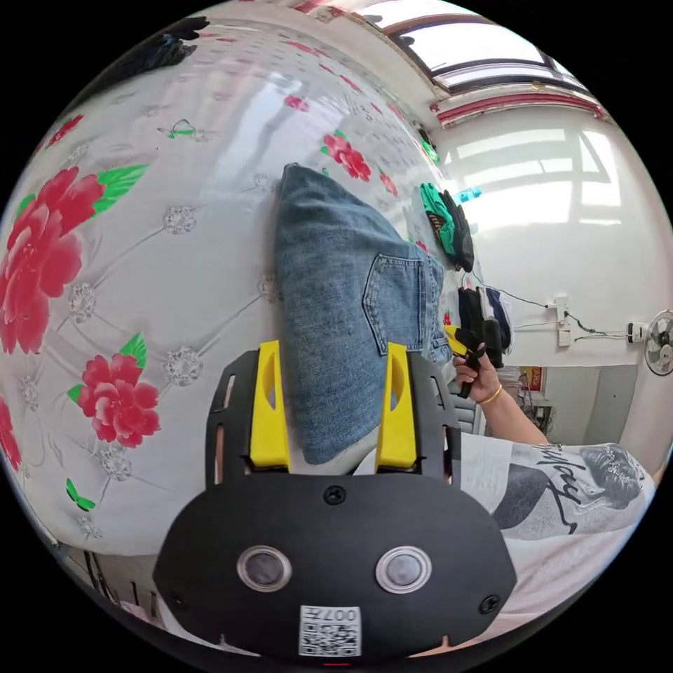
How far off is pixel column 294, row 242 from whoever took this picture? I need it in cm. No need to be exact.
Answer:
~18 centimeters.
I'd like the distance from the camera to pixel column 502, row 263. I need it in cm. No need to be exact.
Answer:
~102 centimeters.
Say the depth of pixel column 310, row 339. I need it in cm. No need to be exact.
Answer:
~18 centimeters.
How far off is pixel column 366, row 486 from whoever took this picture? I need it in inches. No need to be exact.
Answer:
~2 inches.
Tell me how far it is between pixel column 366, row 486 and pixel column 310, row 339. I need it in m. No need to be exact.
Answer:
~0.14 meters.
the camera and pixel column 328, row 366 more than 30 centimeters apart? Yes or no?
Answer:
No.
